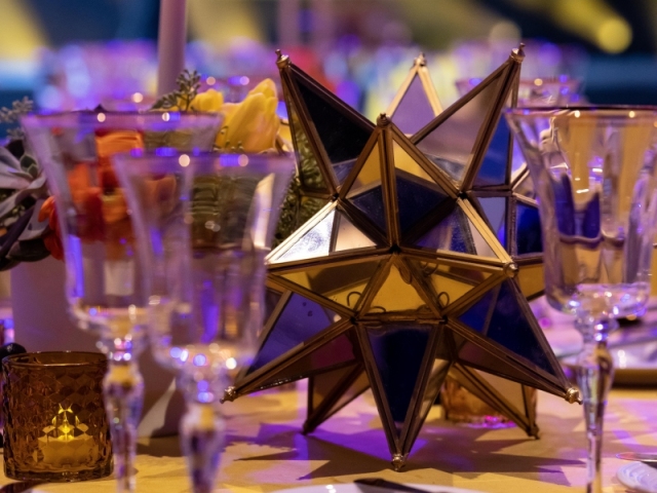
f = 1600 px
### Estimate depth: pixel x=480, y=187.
Roughly 111.4cm from the viewpoint.

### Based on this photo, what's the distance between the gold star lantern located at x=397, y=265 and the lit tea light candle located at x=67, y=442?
It comes to 24.9cm.

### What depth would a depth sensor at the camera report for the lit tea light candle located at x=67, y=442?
Somewhere near 104.4cm.

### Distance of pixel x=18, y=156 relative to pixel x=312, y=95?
23.7cm

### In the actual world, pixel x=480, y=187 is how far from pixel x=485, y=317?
9.1cm

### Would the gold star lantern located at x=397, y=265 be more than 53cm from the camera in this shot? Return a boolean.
true

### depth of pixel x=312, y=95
111.2cm or so.

